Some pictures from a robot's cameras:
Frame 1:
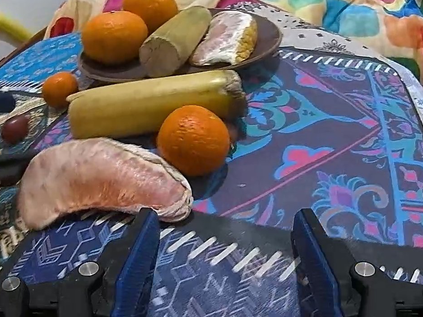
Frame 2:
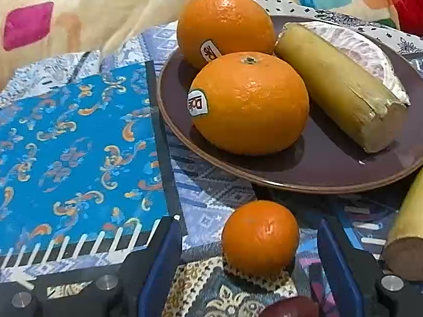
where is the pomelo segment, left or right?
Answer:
Right.
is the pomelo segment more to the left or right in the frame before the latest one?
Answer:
Left.
